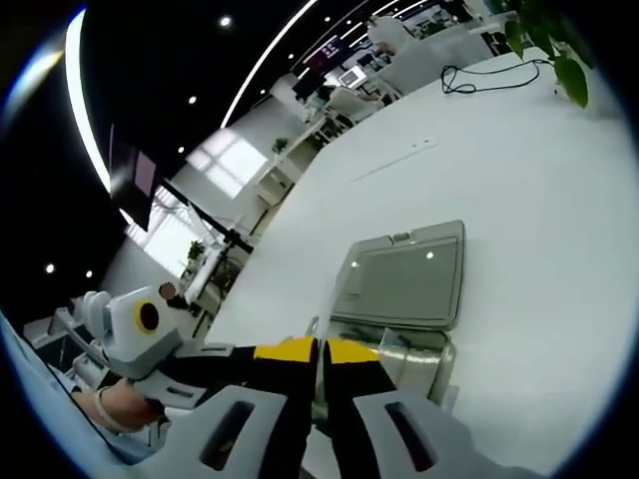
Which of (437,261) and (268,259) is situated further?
(268,259)

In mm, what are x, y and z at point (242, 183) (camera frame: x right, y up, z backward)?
(-1909, 1486, -4771)

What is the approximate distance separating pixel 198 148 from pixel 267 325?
213.94 inches

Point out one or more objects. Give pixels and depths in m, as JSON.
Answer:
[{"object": "box", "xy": [404, 274], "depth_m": 0.212}]

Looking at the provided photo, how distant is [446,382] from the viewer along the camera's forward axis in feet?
0.41

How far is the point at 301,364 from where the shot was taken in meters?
0.08

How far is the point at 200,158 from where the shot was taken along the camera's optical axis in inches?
167.80

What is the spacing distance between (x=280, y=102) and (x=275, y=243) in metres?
6.49

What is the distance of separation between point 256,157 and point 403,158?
5347mm

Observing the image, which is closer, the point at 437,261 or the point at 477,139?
the point at 437,261

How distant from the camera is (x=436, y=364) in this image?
14.5 cm

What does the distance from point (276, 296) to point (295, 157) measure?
11.796ft

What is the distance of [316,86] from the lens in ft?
8.96

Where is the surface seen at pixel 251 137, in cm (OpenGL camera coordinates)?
(-185.6, 286.6, -494.7)

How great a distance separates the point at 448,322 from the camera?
0.13m

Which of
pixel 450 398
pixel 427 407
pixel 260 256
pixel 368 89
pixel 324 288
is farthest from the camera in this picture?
pixel 368 89

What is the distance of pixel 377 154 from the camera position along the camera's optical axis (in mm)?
532

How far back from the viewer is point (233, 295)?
0.70m
